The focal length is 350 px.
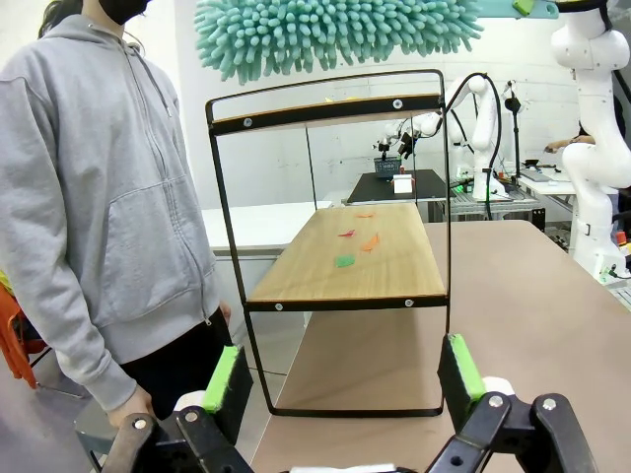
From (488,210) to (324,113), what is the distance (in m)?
1.80

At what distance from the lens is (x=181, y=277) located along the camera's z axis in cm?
55.9

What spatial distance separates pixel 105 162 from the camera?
1.367ft

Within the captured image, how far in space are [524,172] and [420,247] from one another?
7.553 feet

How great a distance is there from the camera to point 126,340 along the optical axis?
47.1 centimetres

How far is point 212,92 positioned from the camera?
203.3 centimetres

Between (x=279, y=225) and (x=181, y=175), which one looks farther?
(x=279, y=225)

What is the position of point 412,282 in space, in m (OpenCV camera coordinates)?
(0.090, 0.028, 0.350)

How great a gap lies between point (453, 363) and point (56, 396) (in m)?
2.24

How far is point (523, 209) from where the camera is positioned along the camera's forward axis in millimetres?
1793

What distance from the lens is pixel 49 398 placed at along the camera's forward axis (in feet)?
4.88

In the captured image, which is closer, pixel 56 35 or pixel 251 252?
pixel 56 35

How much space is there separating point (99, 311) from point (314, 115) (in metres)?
0.40

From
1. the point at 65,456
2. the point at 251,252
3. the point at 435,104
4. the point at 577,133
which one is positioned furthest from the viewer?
the point at 577,133

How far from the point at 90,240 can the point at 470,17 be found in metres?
0.52

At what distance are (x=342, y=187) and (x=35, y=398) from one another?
3.10m

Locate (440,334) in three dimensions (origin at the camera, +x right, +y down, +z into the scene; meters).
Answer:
(0.183, 0.124, 0.524)

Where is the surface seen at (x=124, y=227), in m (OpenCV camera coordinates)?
(-0.287, -0.040, 0.461)

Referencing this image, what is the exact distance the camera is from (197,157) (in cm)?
190.6

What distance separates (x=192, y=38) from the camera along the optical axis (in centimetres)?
174.5

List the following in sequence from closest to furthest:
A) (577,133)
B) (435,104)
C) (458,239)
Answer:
(435,104)
(458,239)
(577,133)

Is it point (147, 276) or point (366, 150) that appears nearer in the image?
point (147, 276)

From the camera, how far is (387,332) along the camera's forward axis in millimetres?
552
